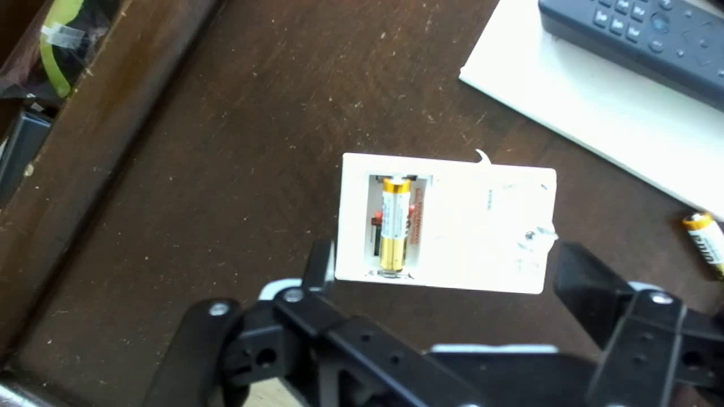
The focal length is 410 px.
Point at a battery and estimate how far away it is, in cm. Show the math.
Position in the image: (396, 185)
Endpoints: (393, 271), (397, 176)
Size in the image = sqrt((397 - 393)^2 + (271 - 176)^2) = 95 px
Actual size: about 5.3 cm
Distance = focal length * actual size / size in the image = 410 * 5.3 / 95 = 22.9 cm
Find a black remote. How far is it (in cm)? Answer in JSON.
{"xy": [657, 35], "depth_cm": 22.1}
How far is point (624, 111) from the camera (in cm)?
25.3
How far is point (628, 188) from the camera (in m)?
0.263
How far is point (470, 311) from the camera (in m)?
0.267
